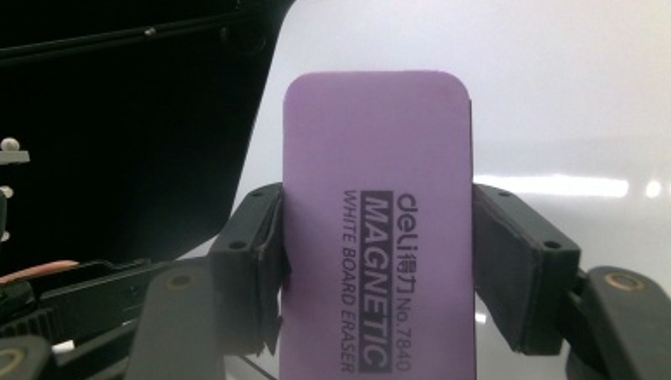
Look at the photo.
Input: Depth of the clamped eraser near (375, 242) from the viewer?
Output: 8.9 centimeters
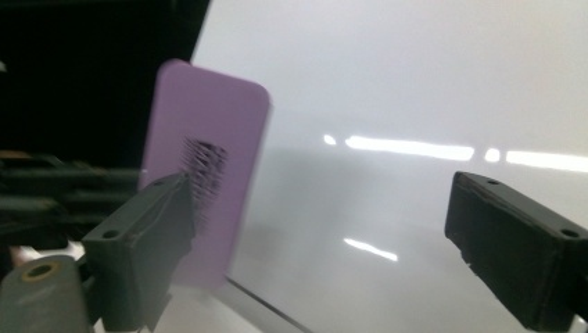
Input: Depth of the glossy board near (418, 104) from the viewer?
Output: 17.5 centimeters
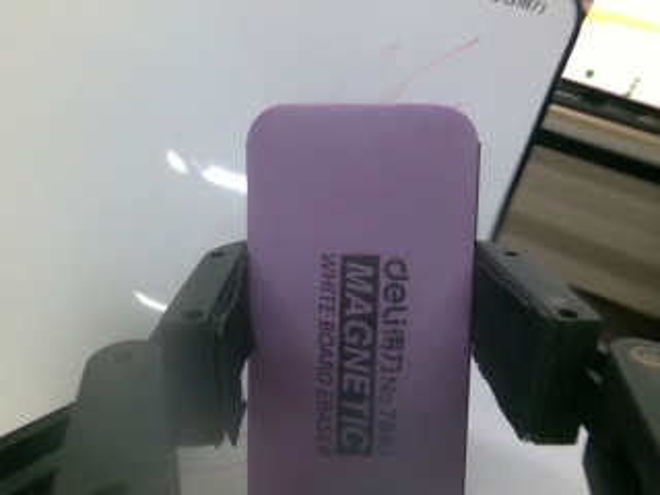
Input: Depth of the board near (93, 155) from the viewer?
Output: 20.3 centimeters
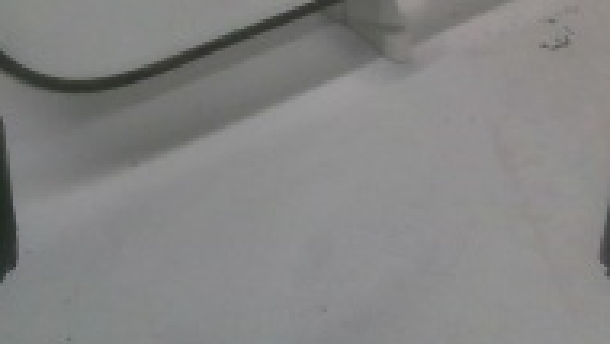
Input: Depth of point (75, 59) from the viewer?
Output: 17.0 centimeters
